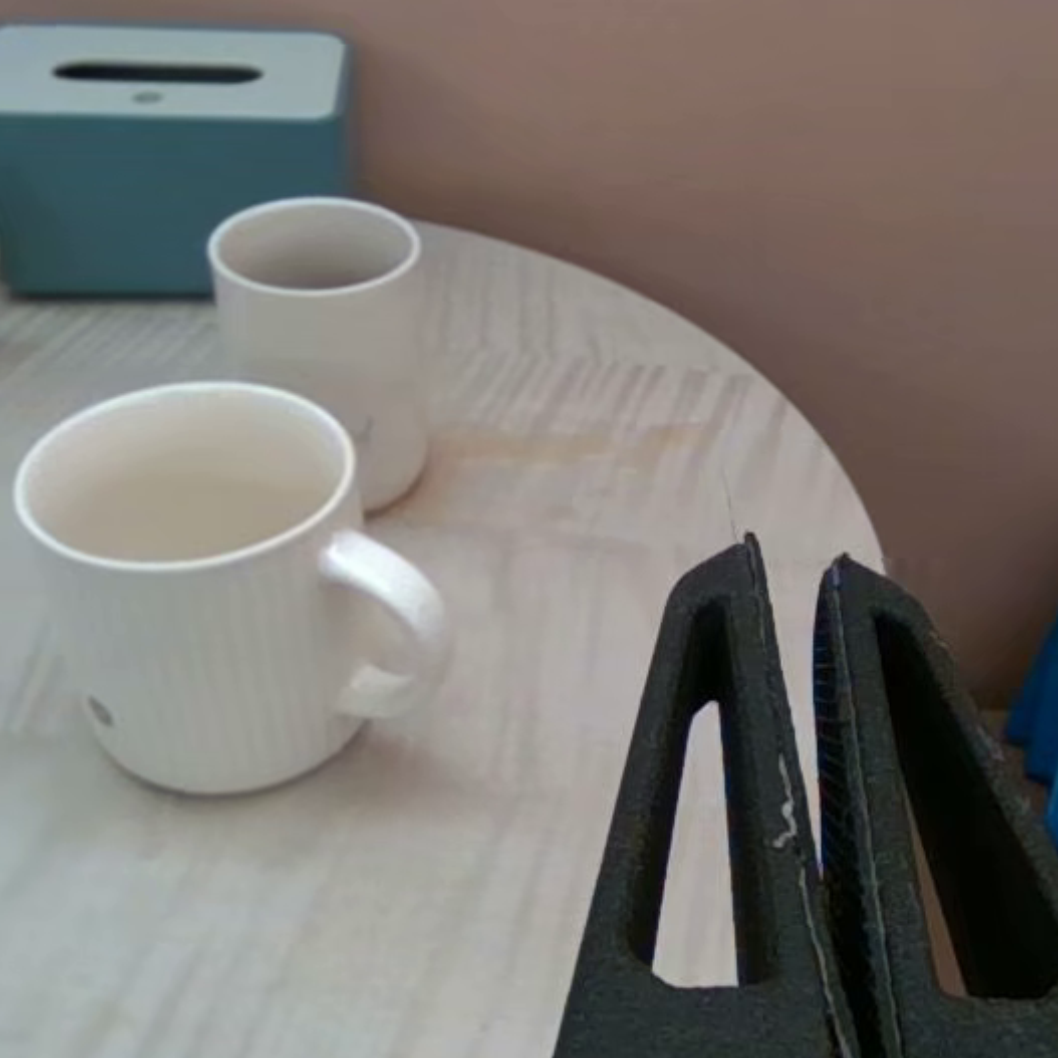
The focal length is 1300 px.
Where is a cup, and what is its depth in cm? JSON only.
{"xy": [205, 659], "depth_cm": 34.4}
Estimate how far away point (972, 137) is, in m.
0.661
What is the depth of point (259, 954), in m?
0.354
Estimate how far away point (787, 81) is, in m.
0.647
